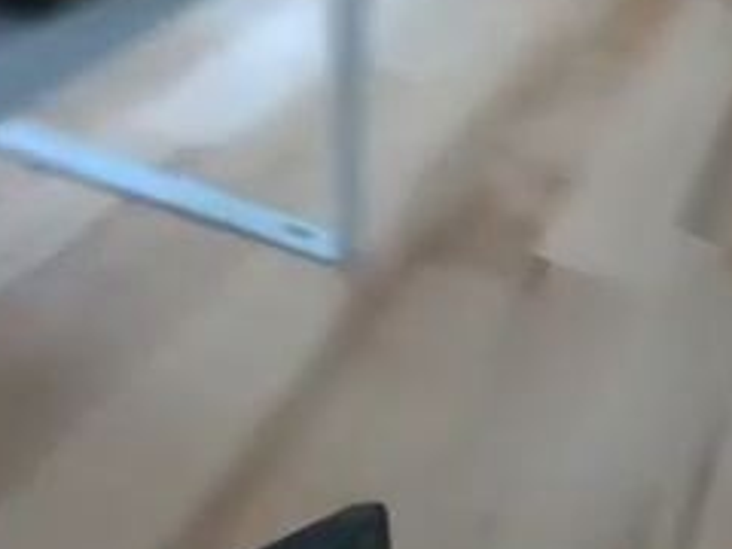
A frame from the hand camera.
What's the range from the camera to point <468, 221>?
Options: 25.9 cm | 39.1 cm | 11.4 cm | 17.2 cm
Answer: 39.1 cm
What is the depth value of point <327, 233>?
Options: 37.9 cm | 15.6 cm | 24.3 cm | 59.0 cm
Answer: 37.9 cm
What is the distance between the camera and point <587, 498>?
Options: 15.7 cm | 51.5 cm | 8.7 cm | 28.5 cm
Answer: 28.5 cm
